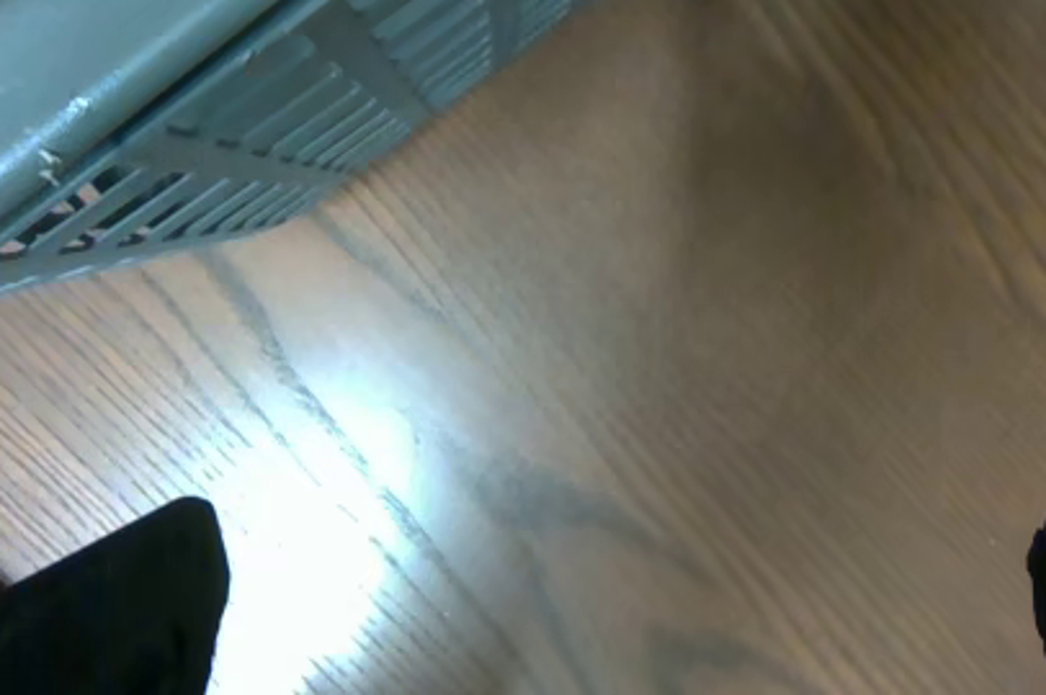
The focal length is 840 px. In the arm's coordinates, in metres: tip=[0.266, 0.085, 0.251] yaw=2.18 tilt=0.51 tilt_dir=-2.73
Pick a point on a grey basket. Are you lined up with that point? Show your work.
Grey basket: at (274, 9)
Where the gripper would land: (550, 360)
Offset right in the image ≈ -0.048 m
Offset up in the image ≈ 0.071 m
Image right, in the arm's axes = (cos(yaw), sin(yaw)) = (cos(2.18), sin(2.18)) = (-0.572, 0.820)
Image up, in the arm's axes = (-sin(yaw), cos(yaw)) = (-0.820, -0.572)
Move = offset right × image right + offset up × image up = -0.048 × (-0.572, 0.820) + 0.071 × (-0.820, -0.572) = (-0.031, -0.080) m
Goal = tip + move = (0.266, 0.085) + (-0.031, -0.080) = (0.235, 0.005) m
Distance to move = √((-0.031)² + (-0.080)²) = 0.086 m
Lined up (within 0.02 m)? 0.086 ≥ 0.02, so no
